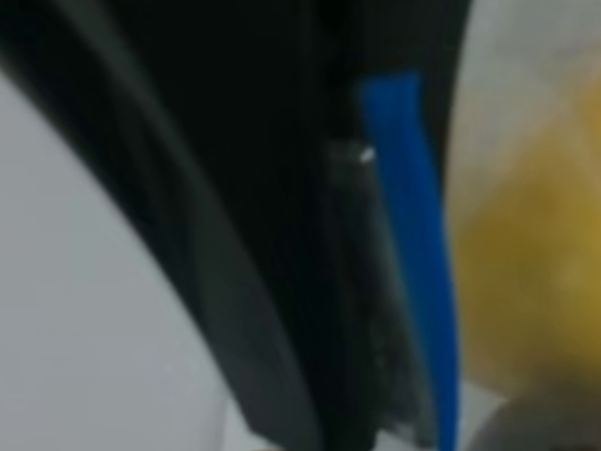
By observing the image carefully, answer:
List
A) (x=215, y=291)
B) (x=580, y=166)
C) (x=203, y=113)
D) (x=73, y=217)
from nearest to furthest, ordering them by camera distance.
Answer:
(x=203, y=113) < (x=215, y=291) < (x=580, y=166) < (x=73, y=217)

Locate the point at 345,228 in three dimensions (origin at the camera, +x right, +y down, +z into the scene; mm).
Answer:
(5, 0, 123)

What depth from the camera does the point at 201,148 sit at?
109mm

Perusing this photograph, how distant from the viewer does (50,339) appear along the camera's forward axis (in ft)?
1.656

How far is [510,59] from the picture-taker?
33.6 centimetres

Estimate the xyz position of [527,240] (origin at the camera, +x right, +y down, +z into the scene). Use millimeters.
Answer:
(46, 3, 221)

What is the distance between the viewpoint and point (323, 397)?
131 millimetres

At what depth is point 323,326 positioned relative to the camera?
12.7 centimetres

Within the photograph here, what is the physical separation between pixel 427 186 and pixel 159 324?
1.374ft

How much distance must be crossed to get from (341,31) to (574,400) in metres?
0.148

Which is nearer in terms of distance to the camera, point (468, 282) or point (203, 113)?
point (203, 113)

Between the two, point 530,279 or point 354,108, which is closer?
point 354,108

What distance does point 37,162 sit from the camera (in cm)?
49.4

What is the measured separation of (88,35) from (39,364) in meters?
0.419

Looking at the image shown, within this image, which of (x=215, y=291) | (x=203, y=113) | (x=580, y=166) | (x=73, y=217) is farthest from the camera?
(x=73, y=217)

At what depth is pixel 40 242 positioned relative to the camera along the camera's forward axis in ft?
1.634

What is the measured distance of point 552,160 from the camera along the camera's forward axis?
0.710ft

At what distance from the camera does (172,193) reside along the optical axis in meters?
0.133

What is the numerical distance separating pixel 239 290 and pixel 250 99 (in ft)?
0.088

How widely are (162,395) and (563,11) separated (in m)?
0.295

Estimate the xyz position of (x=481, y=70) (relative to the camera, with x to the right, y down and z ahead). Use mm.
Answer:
(58, -50, 350)

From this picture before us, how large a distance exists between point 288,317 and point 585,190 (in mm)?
109

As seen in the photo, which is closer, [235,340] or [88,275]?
[235,340]
